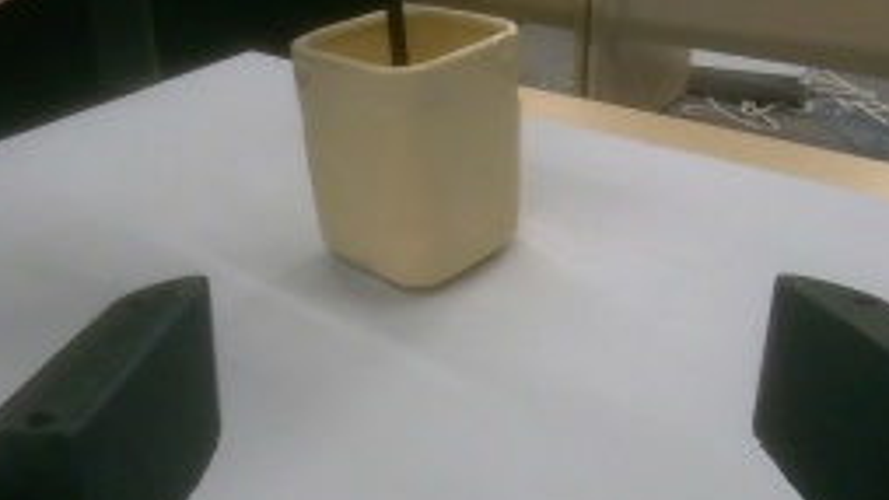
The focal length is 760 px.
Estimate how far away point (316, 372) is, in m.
0.317
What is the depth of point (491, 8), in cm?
190.0
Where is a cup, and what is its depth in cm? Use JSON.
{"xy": [414, 166], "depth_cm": 31.8}
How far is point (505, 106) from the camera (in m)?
0.335
